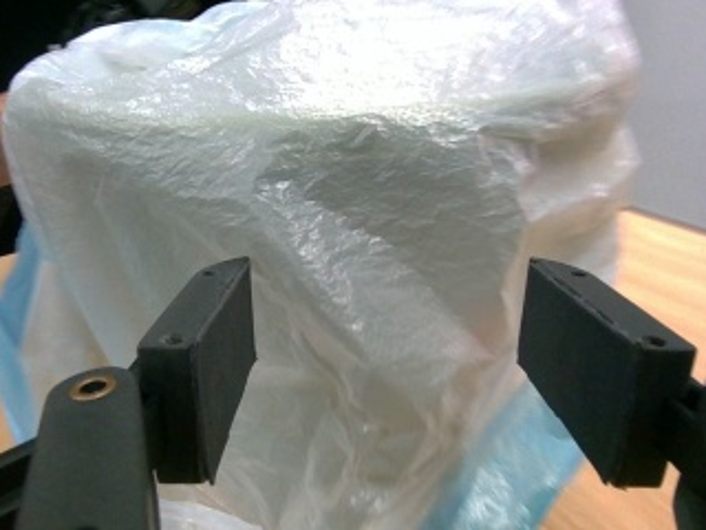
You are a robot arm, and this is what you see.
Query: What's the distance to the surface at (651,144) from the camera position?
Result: 163.5cm.
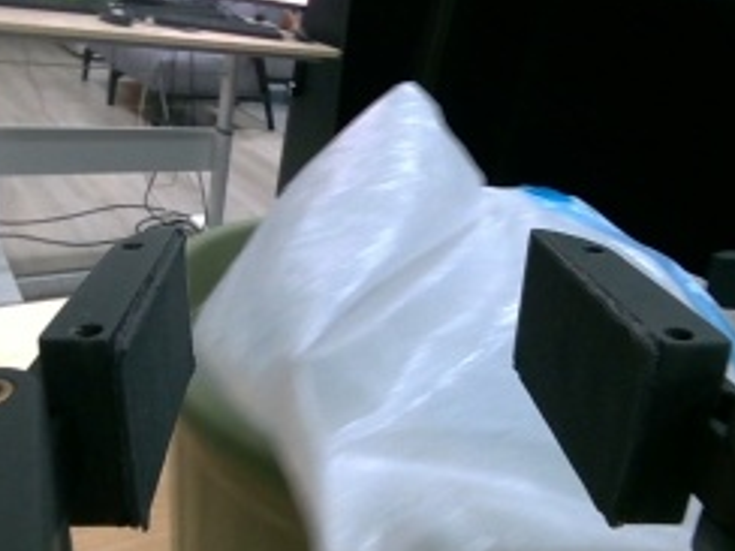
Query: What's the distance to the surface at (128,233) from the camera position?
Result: 219.2cm.
